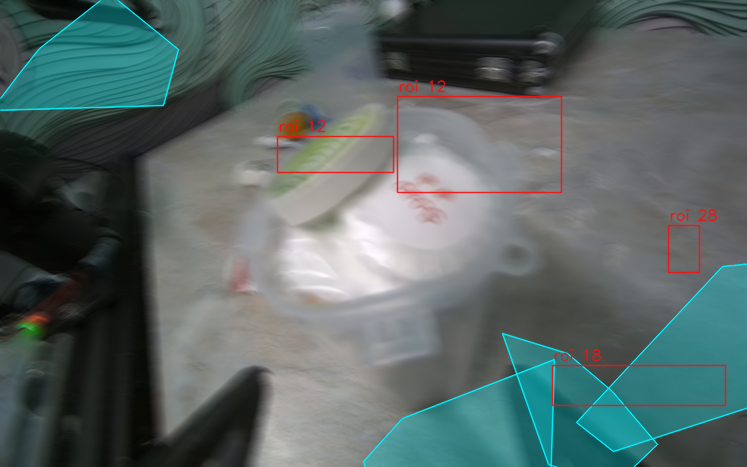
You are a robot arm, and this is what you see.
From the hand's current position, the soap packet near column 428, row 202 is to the right.
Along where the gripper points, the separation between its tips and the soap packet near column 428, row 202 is 12 millimetres.
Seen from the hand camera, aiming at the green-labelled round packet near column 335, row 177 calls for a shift up.
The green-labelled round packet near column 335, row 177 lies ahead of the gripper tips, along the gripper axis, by 14 millimetres.
